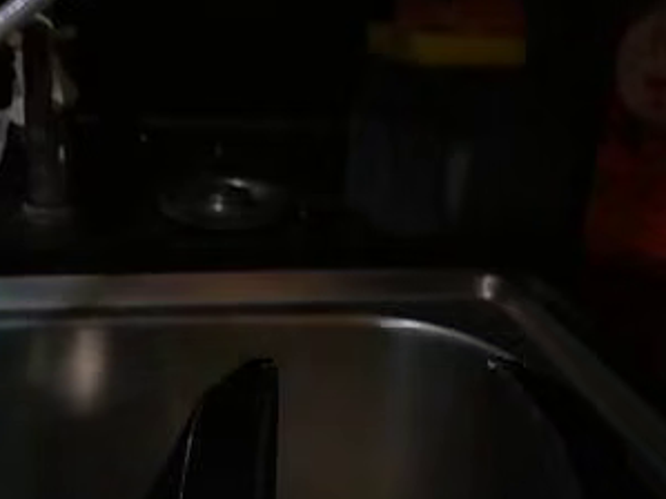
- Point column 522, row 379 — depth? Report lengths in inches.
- 4.2 in.
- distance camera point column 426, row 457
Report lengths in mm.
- 504 mm.
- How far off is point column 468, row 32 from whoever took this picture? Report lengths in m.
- 0.504 m.
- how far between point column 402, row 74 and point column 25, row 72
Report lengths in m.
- 0.204 m.
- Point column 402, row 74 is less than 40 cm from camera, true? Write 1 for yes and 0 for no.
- 0
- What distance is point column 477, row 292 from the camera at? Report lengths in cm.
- 52.9 cm.
